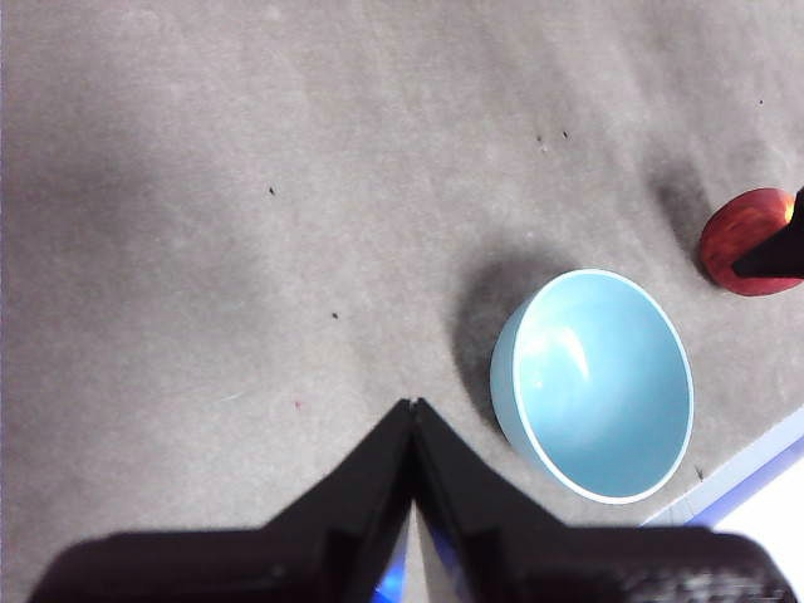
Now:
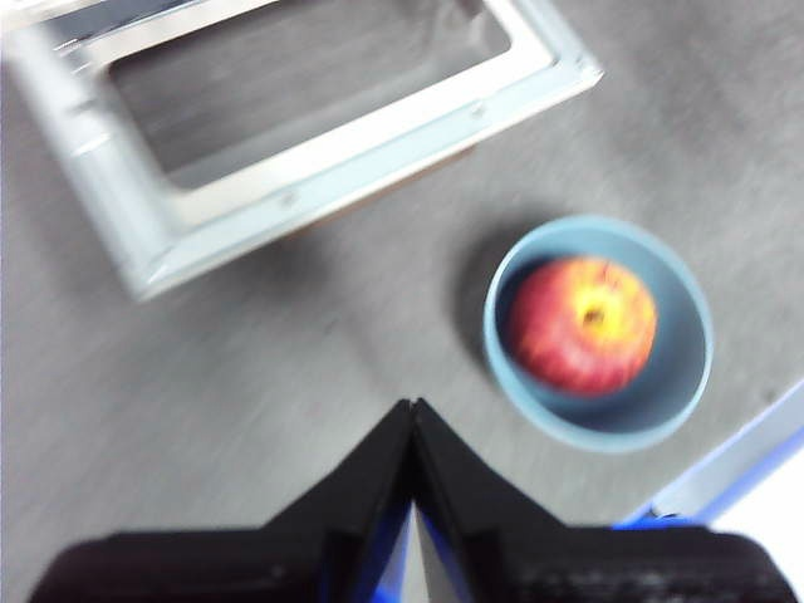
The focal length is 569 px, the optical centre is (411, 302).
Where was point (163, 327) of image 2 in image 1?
[149, 270]
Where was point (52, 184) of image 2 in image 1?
[45, 66]
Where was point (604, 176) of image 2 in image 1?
[608, 235]
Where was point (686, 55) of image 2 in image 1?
[687, 146]
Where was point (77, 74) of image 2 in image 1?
out of view
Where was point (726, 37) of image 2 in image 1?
[720, 141]
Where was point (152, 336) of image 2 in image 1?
[133, 277]
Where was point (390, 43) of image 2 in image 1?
[444, 42]
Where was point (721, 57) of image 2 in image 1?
[713, 157]
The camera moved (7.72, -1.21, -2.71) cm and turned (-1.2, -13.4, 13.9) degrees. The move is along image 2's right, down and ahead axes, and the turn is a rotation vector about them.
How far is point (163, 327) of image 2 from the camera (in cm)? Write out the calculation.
Same point in image 1: (149, 270)
Lens distortion: small
With the camera's turn undone = (149, 270) rotated by (1.2, 13.4, -13.9) degrees = (294, 305)
Parallax in x = 294 − 163 = 131 px
Pixels from centre = 294 − 411 = -117 px
Depth = (focal length × move right − pixels from centre × move ahead) ÷ parallax = (569 × 7.72 − (-117) × (-2.71)) ÷ 131 = (4392.68 − 317.07) ÷ 131 = 4075.61 ÷ 131 = 31.1 cm
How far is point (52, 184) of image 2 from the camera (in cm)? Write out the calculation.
Same point in image 1: (45, 66)
Lens distortion: small
With the camera's turn undone = (45, 66) rotated by (1.2, 13.4, -13.9) degrees = (168, 150)
Parallax in x = 168 − 52 = 116 px
Pixels from centre = 168 − 411 = -243 px
Depth = (focal length × move right − pixels from centre × move ahead) ÷ parallax = (569 × 7.72 − (-243) × (-2.71)) ÷ 116 = (4392.68 − 658.53) ÷ 116 = 3734.15 ÷ 116 = 32.2 cm
